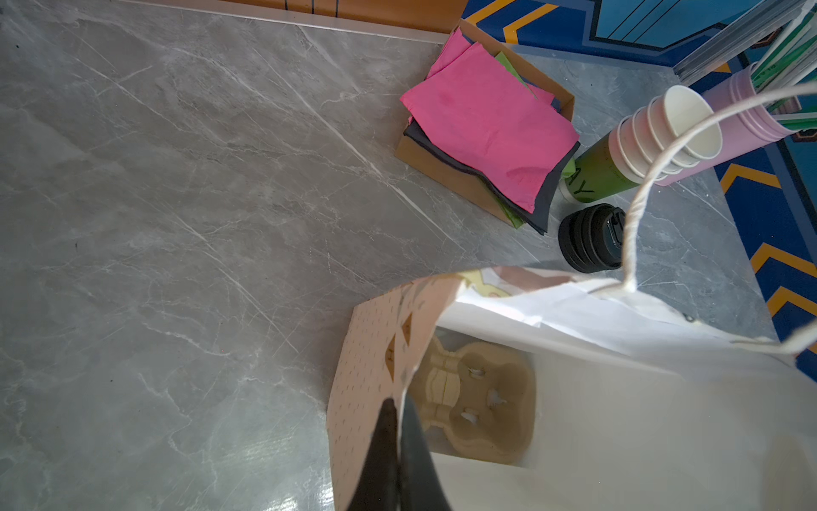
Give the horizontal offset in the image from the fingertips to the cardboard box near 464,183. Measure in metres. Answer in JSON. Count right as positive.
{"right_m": 0.093}
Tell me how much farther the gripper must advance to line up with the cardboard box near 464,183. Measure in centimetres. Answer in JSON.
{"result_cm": 31.7}
